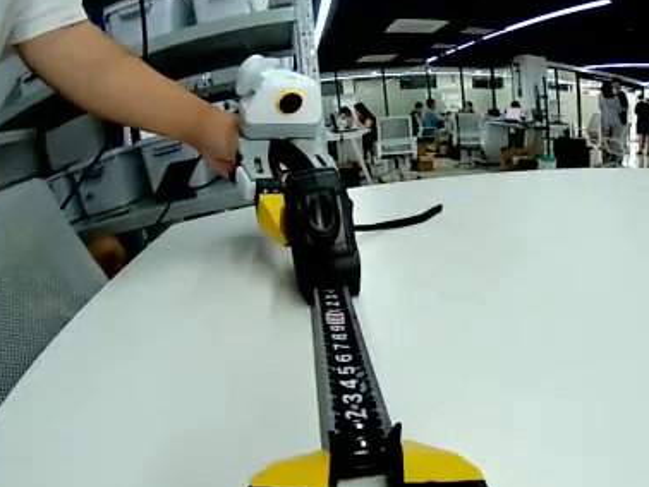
Which one is less deep in the scene, point (399, 84) or point (109, 115)? Answer: point (109, 115)
distance from camera to point (497, 275) in mm? Digits only. Answer: 239
Estimate depth: point (289, 480). In mm, please. Digits only. Answer: 80
What's the range from the camera to point (648, 151) in mm? Digits only. Answer: 3751
How far does point (648, 151) sit from point (634, 206) in mm? Digits only. Answer: 5750
If I drew a straight line from point (399, 84) to point (109, 115), how long would it be in mm? Digits only. Answer: 5817
